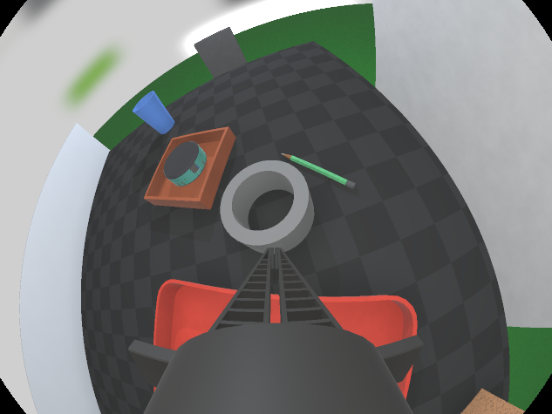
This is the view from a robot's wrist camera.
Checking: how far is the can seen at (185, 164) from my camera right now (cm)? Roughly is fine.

The can seen at (185, 164) sits about 32 cm away.

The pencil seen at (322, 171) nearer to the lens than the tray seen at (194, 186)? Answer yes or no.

Yes.

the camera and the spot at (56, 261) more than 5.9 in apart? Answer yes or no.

Yes.

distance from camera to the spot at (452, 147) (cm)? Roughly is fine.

Maybe 40 cm.

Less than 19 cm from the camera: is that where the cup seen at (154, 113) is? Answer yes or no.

No.

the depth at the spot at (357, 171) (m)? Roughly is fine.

0.26 m.

